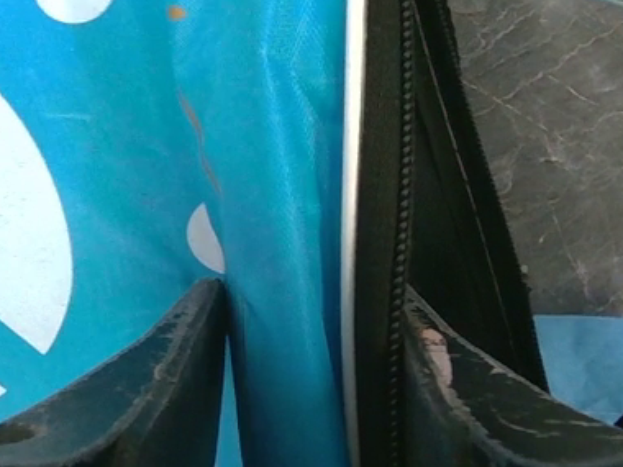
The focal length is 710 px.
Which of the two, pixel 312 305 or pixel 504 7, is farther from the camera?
pixel 504 7

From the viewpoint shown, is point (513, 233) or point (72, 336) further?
point (513, 233)

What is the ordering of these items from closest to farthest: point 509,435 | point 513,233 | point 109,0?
point 509,435
point 109,0
point 513,233

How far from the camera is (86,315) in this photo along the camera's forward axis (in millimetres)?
173

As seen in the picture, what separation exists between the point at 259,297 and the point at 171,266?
0.055 metres

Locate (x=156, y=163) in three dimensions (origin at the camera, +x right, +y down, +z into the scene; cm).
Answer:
(-3.7, -1.7, 16.8)

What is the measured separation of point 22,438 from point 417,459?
5.2 centimetres

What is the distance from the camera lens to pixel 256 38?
0.387 feet

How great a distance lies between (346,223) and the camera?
0.364ft

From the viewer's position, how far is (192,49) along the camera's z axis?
0.436 ft

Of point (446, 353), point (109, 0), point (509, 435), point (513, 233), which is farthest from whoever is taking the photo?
point (513, 233)

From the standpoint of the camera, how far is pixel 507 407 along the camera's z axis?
0.084 m

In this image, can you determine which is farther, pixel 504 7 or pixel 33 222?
pixel 504 7

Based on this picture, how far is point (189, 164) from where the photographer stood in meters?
0.166

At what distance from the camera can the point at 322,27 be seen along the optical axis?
0.114 m

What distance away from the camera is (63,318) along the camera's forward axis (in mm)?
174

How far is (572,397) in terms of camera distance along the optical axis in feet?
0.724

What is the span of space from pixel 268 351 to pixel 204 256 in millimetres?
53

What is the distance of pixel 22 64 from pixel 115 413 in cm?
11.6

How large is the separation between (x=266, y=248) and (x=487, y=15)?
0.149 metres

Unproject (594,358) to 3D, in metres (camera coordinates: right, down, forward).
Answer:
(0.088, 0.039, 0.221)

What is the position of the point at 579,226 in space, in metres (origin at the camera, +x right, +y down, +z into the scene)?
(0.087, -0.002, 0.230)

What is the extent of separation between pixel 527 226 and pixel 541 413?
154 mm
